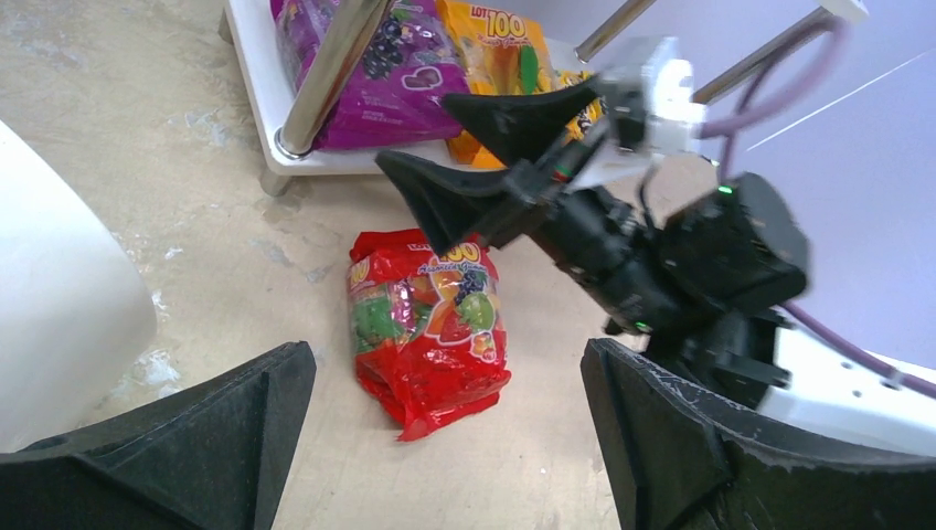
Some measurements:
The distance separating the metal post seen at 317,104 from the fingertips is 9.5 in.
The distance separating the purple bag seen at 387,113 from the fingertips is 10.4 in.
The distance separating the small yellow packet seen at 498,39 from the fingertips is 16.4 in.
